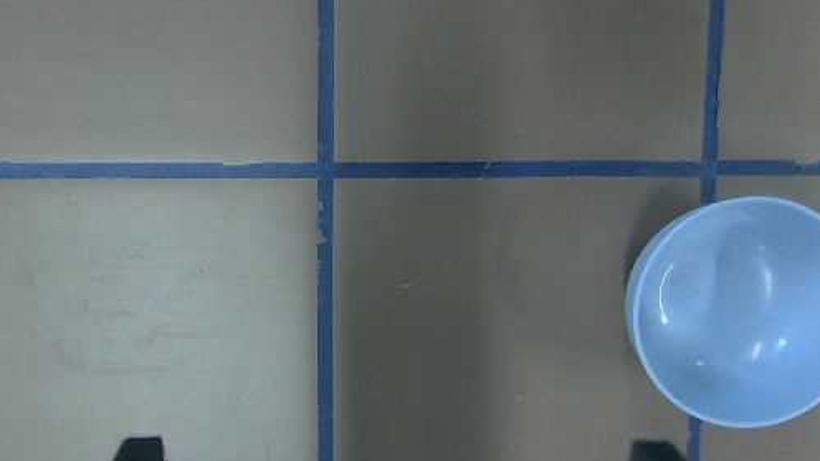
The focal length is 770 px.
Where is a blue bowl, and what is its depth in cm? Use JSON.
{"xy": [729, 285], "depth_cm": 47.9}
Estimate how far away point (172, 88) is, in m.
0.476
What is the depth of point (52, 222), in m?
0.485
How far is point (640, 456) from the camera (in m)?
0.140
